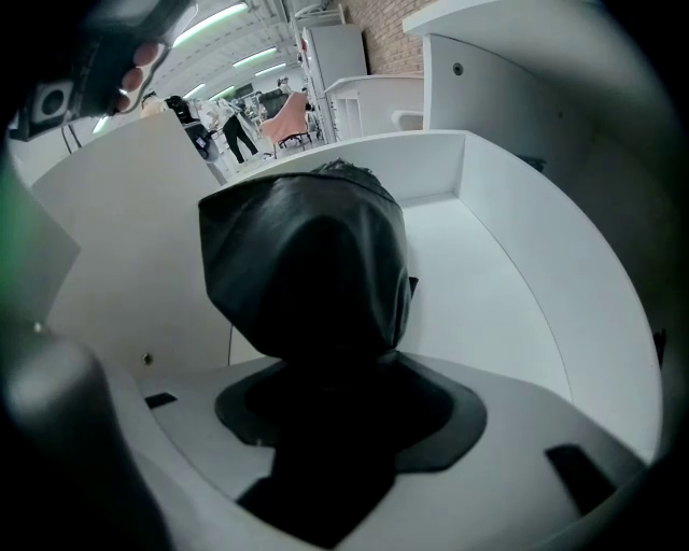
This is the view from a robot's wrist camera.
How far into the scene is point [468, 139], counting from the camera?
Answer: 12.4 cm
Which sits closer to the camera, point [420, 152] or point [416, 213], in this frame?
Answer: point [420, 152]
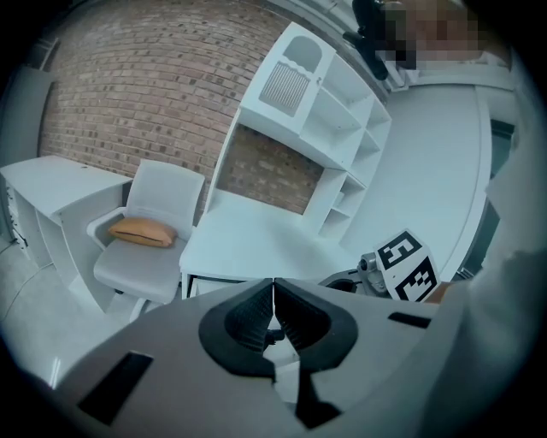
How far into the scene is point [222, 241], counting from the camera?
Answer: 43.8 cm
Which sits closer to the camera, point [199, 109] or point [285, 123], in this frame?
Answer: point [285, 123]
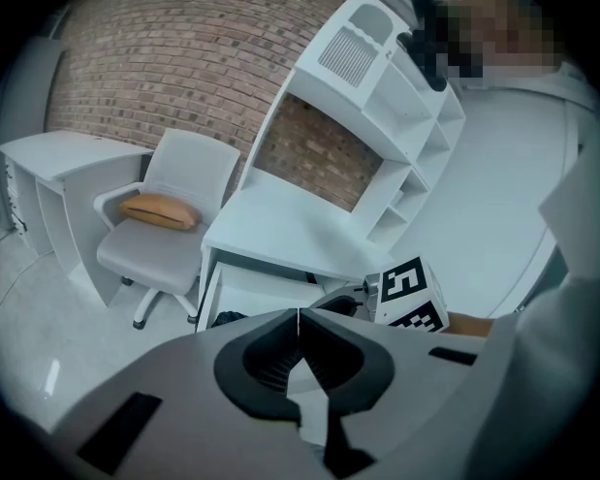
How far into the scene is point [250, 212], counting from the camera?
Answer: 41.3 cm
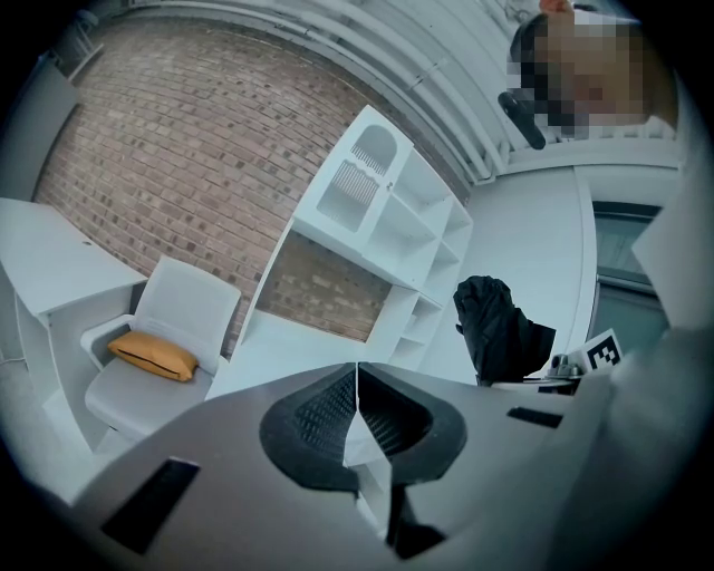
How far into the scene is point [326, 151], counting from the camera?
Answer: 82.4 cm
